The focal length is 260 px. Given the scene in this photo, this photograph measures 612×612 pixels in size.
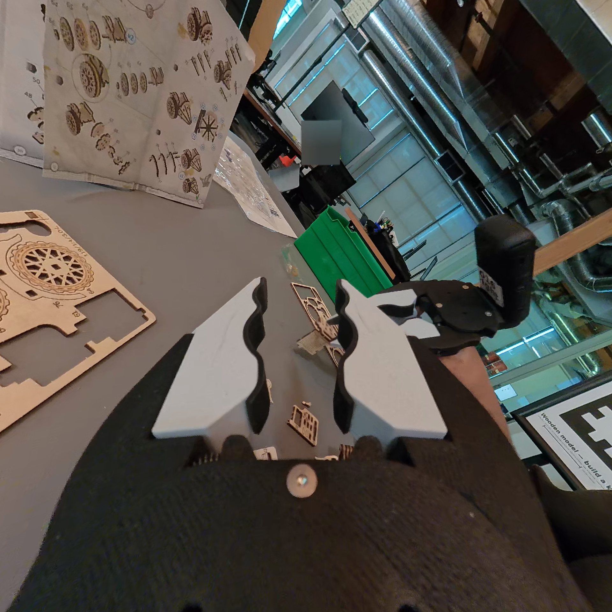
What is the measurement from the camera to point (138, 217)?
0.219 m

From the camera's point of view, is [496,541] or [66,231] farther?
[66,231]

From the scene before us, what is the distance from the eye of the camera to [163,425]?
0.064 m

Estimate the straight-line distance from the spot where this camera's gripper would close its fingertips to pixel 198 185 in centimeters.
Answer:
21.9

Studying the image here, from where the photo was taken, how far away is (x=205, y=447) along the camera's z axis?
62 millimetres

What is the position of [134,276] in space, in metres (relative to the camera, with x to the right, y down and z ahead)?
(-0.122, -0.021, 0.183)

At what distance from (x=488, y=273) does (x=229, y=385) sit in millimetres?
253

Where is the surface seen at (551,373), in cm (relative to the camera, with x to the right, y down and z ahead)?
(378.7, 103.6, 396.4)

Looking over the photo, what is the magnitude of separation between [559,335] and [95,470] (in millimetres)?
6602

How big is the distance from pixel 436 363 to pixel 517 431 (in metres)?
3.328

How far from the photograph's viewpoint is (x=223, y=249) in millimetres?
300

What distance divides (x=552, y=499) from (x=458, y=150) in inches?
226.96

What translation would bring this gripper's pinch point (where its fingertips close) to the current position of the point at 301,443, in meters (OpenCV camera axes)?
(-0.004, 0.134, 0.071)

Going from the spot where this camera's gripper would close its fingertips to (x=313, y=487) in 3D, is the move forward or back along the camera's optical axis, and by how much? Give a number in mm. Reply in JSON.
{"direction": "back", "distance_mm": 101}

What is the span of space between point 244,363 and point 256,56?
1.189ft

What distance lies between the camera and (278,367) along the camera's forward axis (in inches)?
10.17

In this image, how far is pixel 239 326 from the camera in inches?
3.79

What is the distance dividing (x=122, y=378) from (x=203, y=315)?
0.083 metres

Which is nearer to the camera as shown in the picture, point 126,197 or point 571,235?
point 126,197

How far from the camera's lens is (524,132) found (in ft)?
11.080

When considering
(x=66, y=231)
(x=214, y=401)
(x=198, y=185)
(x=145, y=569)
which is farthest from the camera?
(x=198, y=185)

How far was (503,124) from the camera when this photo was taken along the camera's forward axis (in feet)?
11.946

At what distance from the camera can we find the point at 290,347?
29.8cm

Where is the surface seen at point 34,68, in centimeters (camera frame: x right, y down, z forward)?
(-15.5, -13.6, 14.7)

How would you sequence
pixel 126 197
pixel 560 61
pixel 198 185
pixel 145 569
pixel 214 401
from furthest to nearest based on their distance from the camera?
1. pixel 560 61
2. pixel 198 185
3. pixel 126 197
4. pixel 214 401
5. pixel 145 569

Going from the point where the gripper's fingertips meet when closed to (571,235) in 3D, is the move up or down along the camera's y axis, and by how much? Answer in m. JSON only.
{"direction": "up", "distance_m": 0.600}

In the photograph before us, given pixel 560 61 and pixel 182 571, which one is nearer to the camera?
pixel 182 571
